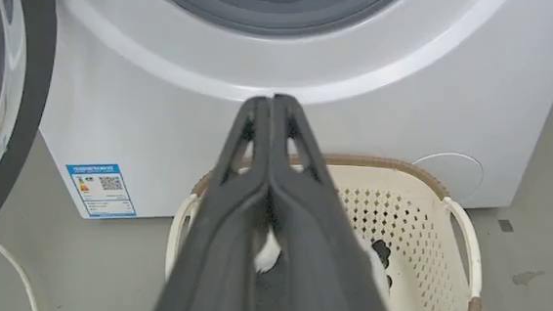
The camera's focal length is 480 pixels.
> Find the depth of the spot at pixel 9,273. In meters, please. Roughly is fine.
0.69
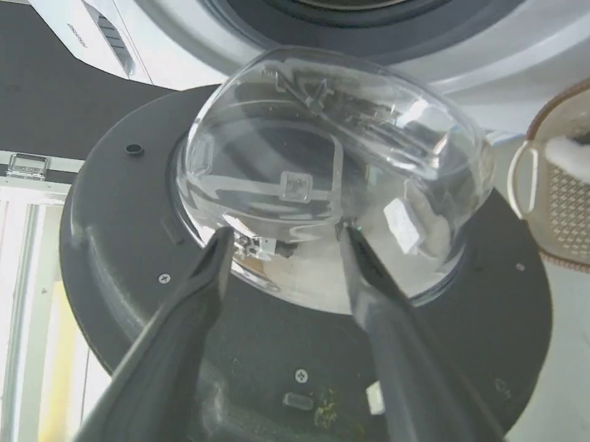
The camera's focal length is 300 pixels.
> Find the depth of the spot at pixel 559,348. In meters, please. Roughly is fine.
0.51
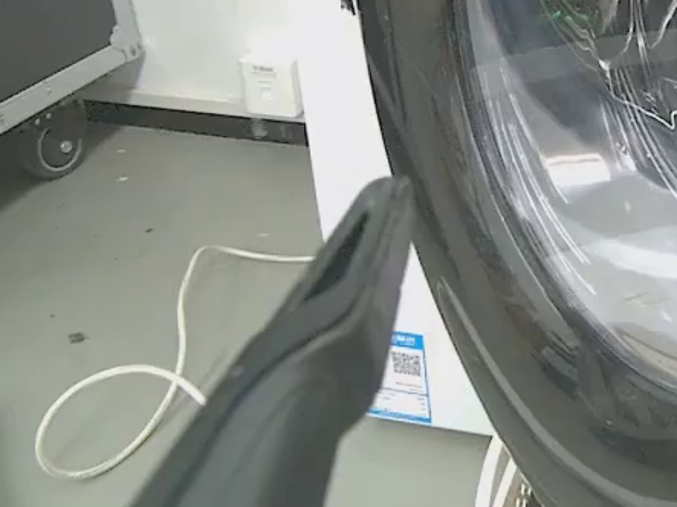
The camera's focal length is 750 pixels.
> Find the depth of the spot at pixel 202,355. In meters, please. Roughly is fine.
0.93
